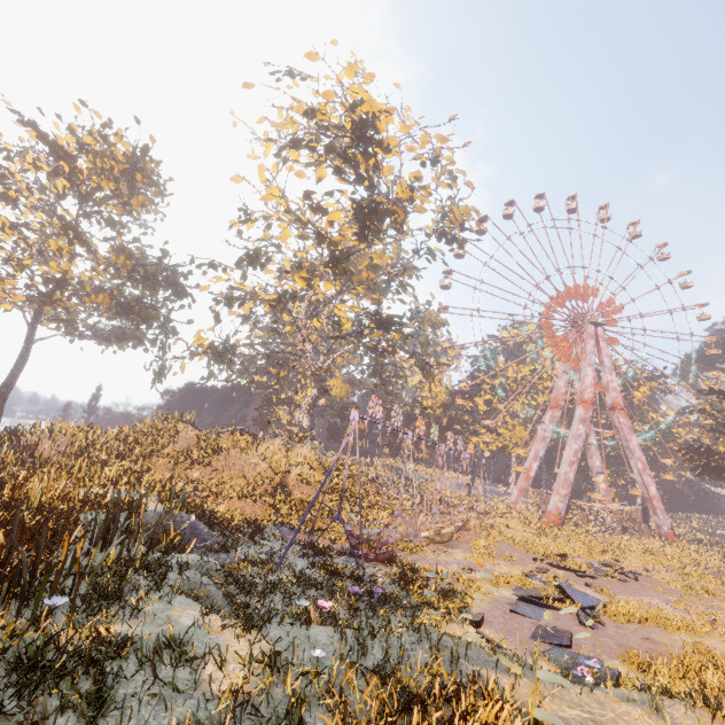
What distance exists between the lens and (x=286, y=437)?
102 ft

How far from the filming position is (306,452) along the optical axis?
2902cm

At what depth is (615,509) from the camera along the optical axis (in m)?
44.8

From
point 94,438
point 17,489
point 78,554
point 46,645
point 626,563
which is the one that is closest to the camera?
point 46,645

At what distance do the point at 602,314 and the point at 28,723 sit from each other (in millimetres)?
60880

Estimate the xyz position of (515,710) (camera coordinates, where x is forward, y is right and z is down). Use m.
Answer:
(4.72, 1.96, 4.47)

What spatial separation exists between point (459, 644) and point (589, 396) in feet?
156

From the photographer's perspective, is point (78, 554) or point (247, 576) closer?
point (78, 554)

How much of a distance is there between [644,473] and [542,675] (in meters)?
52.6

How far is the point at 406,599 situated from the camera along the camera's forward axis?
11.5 m

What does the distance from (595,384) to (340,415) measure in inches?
1694

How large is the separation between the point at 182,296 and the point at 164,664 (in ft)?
141

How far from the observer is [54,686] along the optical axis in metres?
4.08

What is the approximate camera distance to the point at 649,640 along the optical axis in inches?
442

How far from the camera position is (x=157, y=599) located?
21.6 ft

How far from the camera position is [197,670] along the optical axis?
4.68 metres

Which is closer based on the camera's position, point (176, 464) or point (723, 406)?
point (176, 464)

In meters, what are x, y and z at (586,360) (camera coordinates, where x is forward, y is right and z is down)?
(48.23, 29.38, -0.25)

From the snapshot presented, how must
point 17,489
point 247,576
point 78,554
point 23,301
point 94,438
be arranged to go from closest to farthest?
point 78,554
point 247,576
point 17,489
point 94,438
point 23,301

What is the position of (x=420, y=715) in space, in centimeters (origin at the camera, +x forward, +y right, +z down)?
(426, 67, 409)

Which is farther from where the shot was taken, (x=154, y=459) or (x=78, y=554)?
(x=154, y=459)

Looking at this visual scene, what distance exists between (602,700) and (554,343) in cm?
5264

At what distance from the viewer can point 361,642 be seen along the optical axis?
639cm
